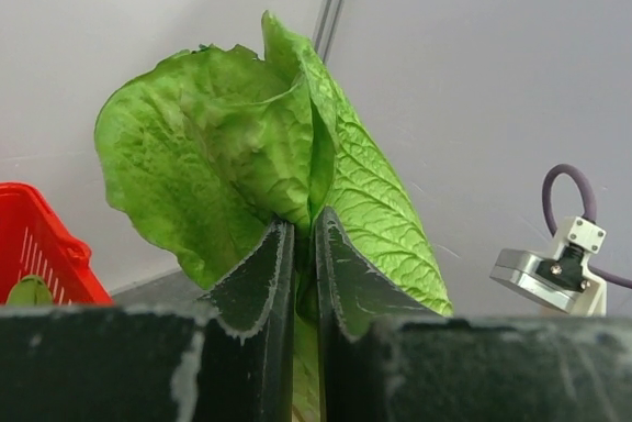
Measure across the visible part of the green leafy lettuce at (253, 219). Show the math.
True size ≈ 7.3 cm
Endpoints: (182, 267), (373, 142)
Apparent size = √((373 − 182)² + (267 − 142)²) = 228 px
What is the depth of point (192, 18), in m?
0.677
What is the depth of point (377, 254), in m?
0.147
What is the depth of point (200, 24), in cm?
69.0
